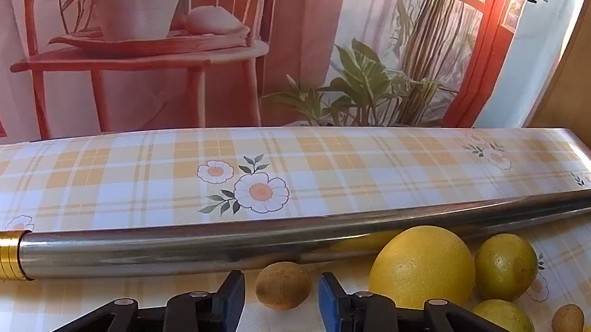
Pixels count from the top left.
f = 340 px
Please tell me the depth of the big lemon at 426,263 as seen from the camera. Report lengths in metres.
~0.151 metres.
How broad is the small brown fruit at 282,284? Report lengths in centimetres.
~2.9 centimetres.
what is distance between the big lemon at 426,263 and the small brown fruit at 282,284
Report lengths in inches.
~2.8 inches.
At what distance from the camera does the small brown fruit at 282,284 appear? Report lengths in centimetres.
~16.8 centimetres.
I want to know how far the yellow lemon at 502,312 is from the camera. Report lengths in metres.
~0.140 metres.
